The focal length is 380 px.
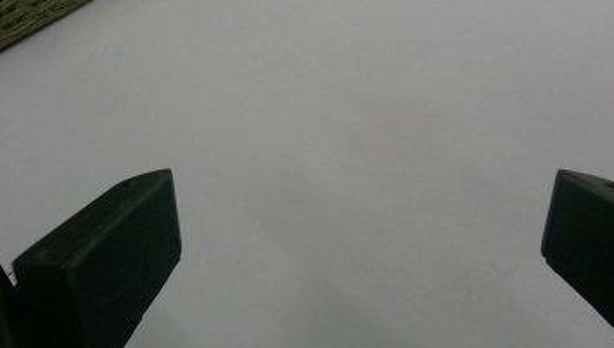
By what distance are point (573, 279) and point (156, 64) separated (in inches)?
12.17

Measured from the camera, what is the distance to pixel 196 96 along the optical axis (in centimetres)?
28.2

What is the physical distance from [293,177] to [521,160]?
0.446 feet

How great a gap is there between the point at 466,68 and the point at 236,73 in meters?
0.17

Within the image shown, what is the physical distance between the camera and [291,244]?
210mm

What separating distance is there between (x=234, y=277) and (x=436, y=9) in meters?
0.25

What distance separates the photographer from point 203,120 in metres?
0.27

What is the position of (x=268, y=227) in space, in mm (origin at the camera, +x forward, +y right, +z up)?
(218, -22, -31)

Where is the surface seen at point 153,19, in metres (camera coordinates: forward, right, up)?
(0.339, -0.138, 0.138)

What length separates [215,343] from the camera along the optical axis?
19.0 centimetres

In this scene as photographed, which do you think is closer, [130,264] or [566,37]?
[130,264]

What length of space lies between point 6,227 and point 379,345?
0.782ft

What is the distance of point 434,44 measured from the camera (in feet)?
0.90

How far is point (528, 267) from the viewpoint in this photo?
18.4cm

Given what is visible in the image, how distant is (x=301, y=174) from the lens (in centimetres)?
23.3

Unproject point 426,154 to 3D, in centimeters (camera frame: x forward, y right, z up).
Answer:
(22.6, 7.3, 1.2)

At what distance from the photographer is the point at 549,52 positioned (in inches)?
9.93

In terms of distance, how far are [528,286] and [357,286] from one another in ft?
0.27

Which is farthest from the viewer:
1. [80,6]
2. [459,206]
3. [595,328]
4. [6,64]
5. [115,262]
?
[80,6]

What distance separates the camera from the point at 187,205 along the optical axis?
0.23 metres

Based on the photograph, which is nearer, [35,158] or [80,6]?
[35,158]

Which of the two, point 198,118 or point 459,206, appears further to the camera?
point 198,118

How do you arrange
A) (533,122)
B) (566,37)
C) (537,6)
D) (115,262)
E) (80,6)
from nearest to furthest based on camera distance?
(115,262) → (533,122) → (566,37) → (537,6) → (80,6)
